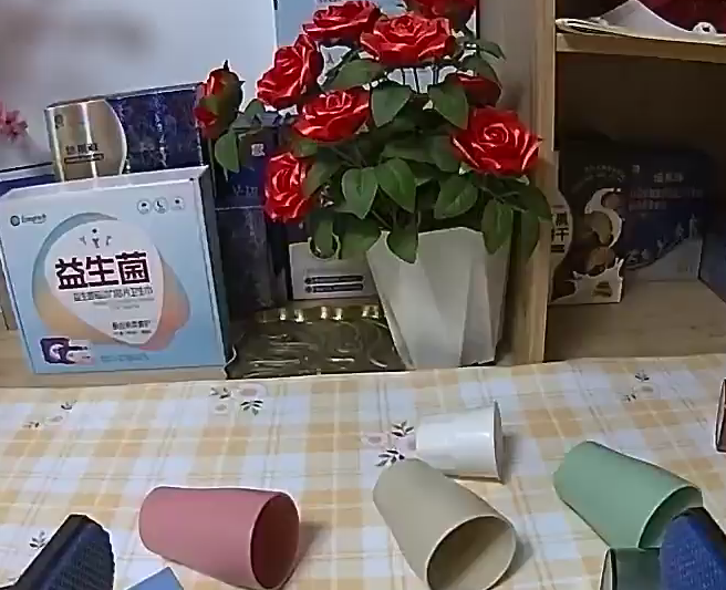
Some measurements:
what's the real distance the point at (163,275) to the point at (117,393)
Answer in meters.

0.149 m

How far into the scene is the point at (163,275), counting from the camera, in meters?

0.776 m

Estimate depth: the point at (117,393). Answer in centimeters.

72.2 cm

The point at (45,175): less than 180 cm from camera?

Yes

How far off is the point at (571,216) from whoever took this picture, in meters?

0.878 m

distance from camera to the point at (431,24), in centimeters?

54.5 cm

